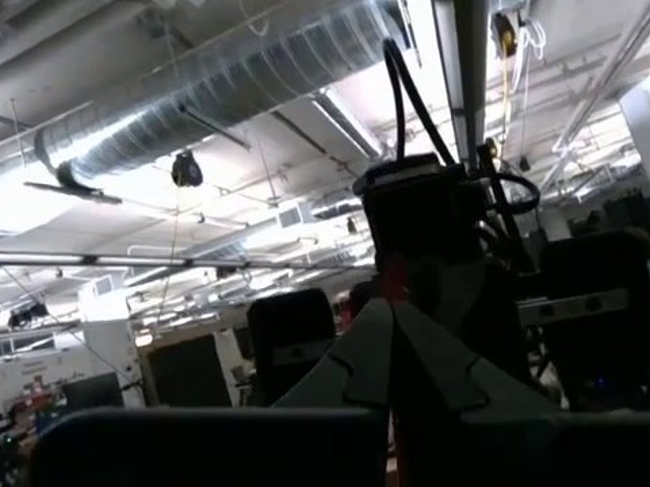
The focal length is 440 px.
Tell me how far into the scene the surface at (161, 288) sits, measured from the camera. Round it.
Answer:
5.3 metres
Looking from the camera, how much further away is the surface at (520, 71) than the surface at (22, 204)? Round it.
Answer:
0.6 metres
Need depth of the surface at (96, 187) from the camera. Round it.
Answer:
3.1 metres
